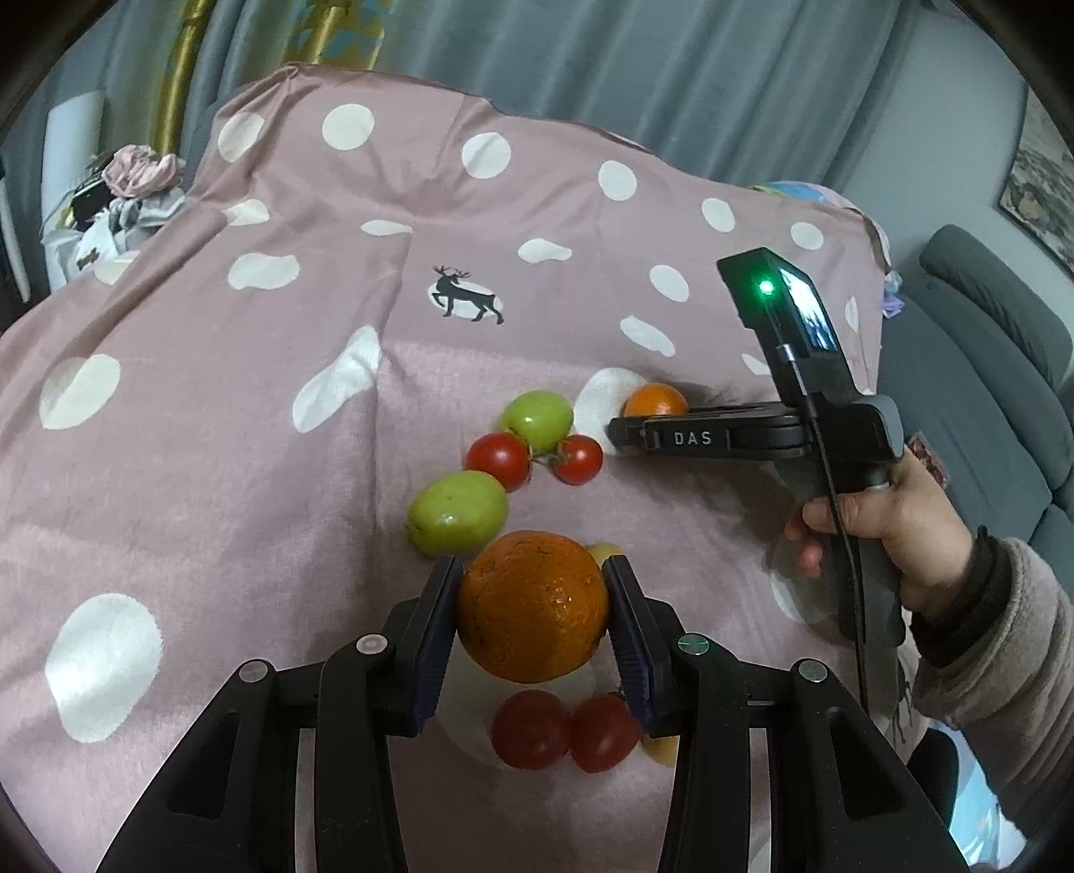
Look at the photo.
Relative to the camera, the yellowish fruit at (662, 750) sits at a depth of 12.7 centimeters.
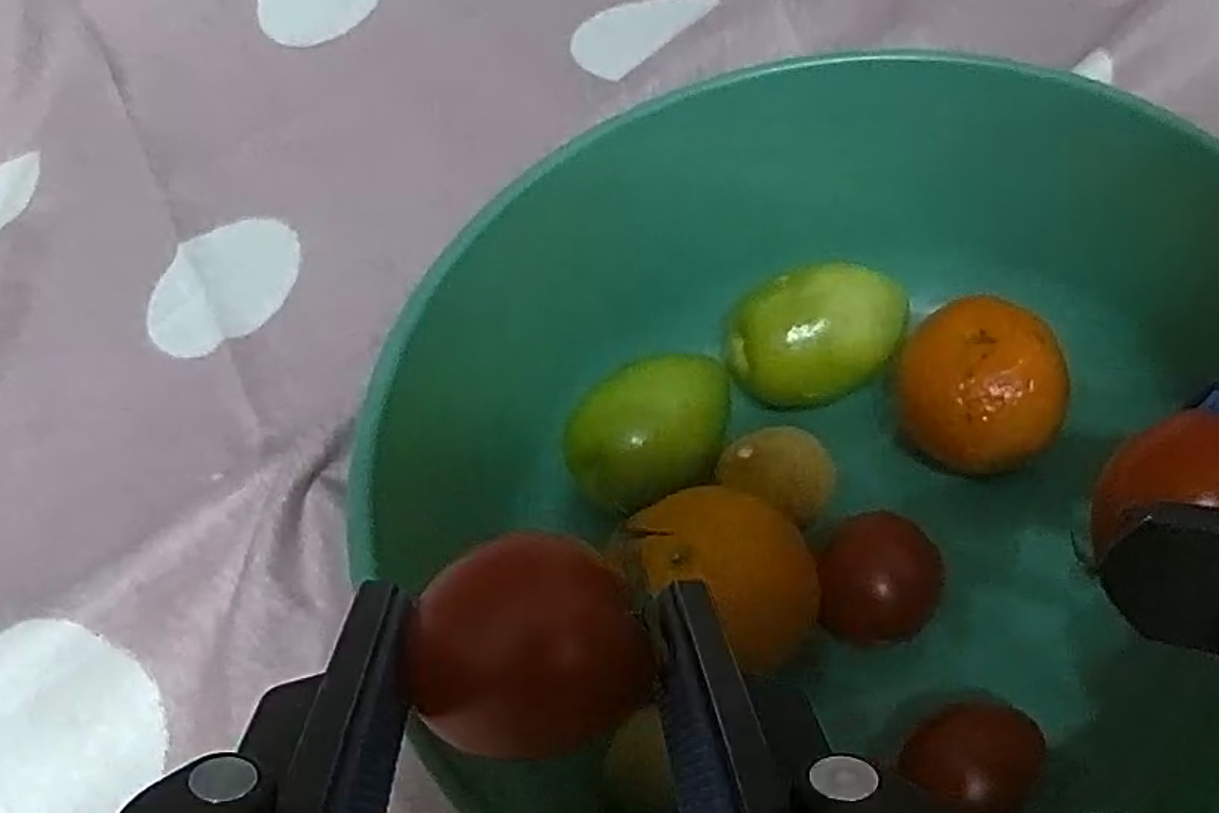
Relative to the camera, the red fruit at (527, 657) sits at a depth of 9.9 centimeters.
